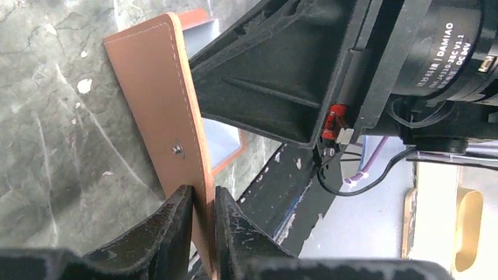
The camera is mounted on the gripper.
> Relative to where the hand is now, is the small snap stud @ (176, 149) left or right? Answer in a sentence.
Horizontally, the small snap stud @ (176, 149) is offset from the gripper to the left.
